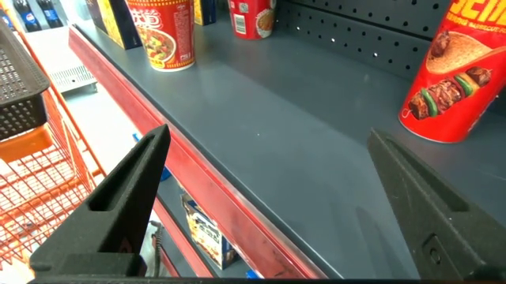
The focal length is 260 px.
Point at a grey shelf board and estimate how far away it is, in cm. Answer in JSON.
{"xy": [277, 105], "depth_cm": 32.4}
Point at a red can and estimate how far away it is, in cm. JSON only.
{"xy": [251, 12], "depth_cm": 44.3}
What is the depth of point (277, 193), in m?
0.23
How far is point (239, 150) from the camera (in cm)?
26.8
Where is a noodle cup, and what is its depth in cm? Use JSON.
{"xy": [162, 18], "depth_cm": 32.7}
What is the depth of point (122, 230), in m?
0.08
